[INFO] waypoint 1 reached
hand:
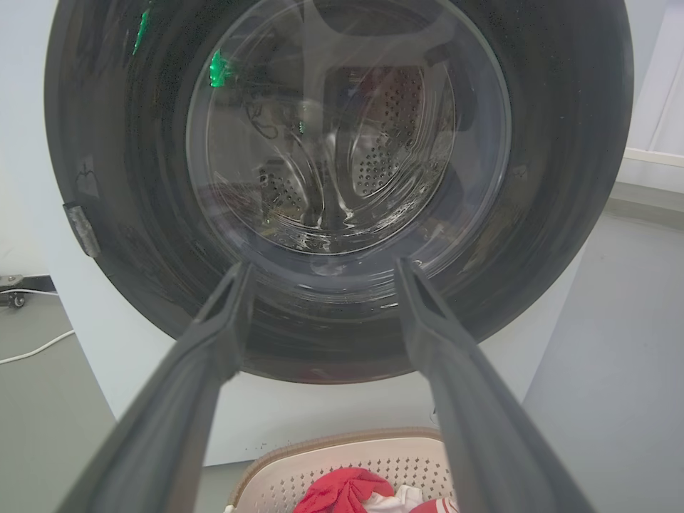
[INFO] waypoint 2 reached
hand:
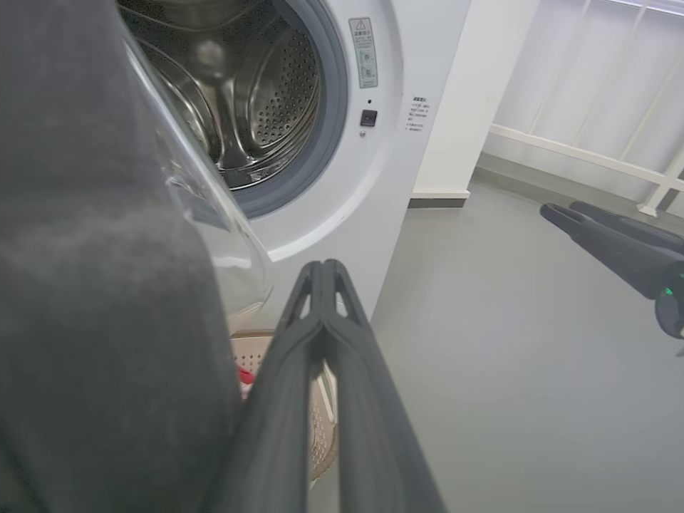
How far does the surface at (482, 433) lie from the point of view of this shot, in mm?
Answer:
660 millimeters.
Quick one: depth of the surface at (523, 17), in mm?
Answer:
1065 millimeters.
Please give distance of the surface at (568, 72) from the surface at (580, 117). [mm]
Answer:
237 millimeters.
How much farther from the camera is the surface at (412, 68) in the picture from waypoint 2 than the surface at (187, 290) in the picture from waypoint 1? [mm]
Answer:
105 millimeters.
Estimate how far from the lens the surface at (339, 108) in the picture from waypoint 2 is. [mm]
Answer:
464 millimeters.
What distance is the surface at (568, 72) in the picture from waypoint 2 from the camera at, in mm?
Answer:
1665 millimeters.
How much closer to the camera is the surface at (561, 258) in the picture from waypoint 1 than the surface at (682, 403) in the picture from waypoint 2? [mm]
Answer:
429 millimeters.
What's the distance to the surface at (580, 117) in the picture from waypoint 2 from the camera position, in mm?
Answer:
1753 millimeters.
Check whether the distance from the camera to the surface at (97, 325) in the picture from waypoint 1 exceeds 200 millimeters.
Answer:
Yes.
